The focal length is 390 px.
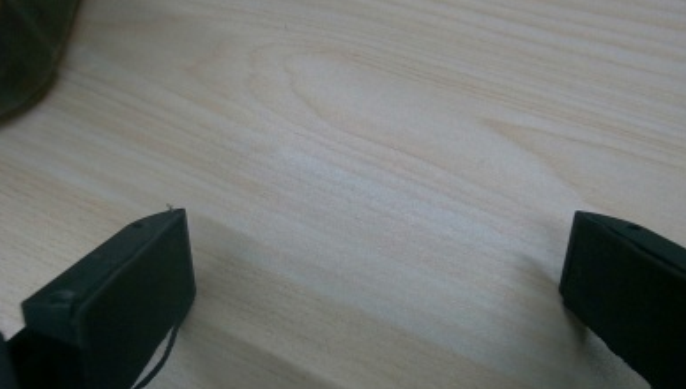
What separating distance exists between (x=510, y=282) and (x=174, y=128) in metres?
0.108

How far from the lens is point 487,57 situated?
135 mm

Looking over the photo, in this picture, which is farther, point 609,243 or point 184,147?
point 184,147

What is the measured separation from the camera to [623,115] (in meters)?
0.123

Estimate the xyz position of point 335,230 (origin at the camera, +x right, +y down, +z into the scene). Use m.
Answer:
(-0.002, 0.010, 0.105)

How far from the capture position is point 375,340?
92mm

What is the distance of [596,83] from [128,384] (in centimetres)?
15.4

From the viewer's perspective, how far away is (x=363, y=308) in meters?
0.096

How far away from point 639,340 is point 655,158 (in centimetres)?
7.5

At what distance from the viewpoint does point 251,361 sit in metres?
0.090

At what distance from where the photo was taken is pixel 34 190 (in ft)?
0.366

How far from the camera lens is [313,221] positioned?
10.7 centimetres

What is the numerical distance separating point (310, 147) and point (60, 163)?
7.6 cm

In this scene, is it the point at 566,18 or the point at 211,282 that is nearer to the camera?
the point at 211,282

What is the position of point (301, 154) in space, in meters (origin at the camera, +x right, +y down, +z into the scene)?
(-0.013, -0.012, 0.117)

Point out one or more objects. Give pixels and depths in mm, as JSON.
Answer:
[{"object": "bin", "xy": [9, 46], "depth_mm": 115}, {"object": "counter", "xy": [391, 145], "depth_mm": 118}]

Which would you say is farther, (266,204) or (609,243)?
(266,204)

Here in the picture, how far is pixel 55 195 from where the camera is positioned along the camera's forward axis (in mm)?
111
